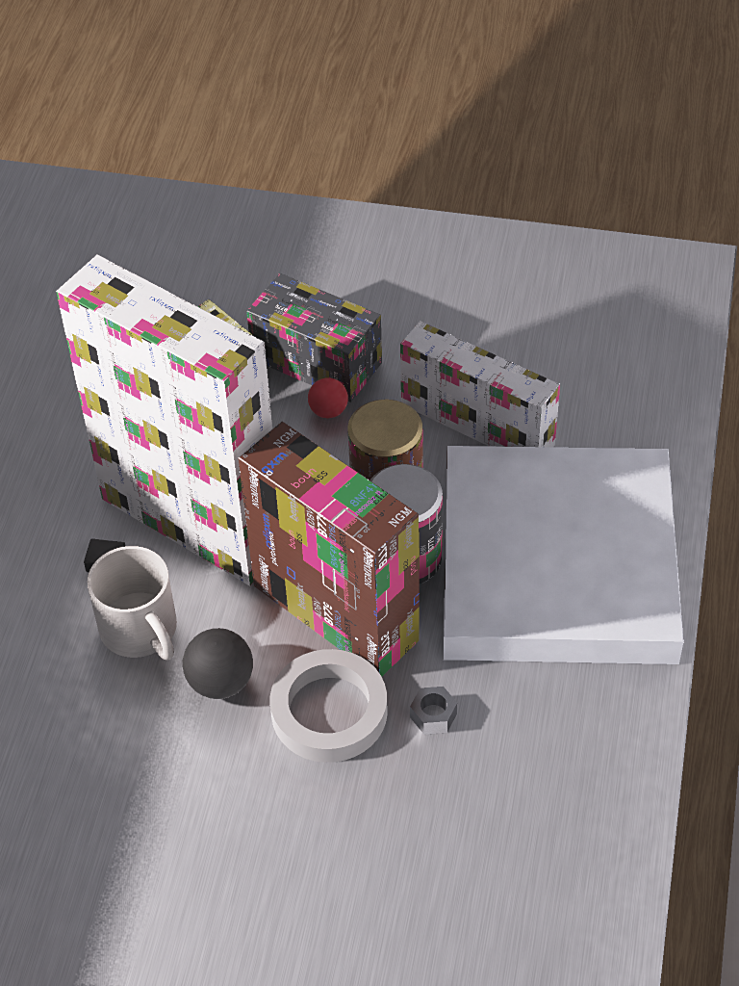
Is the point at (247, 184) or the box at (167, 407) the nearer one?
the box at (167, 407)
Is the point at (716, 505) or the mug at (133, 589) the nearer one?
the mug at (133, 589)
Is the point at (430, 331) or the point at (384, 509) the nearer one?
the point at (384, 509)
Could you work out the distance between the point at (384, 509) and the nut at (437, 699)?
0.21 meters
What's the range from the camera to the nut at (437, 699)?
1.75 meters
Could you estimate how far the point at (7, 762) is from the camera?
1.74 meters
Estimate how far from the lens the point at (359, 765) is.
1.72 meters
Along the viewing direction, how far away is the point at (188, 874)?
1.66 meters
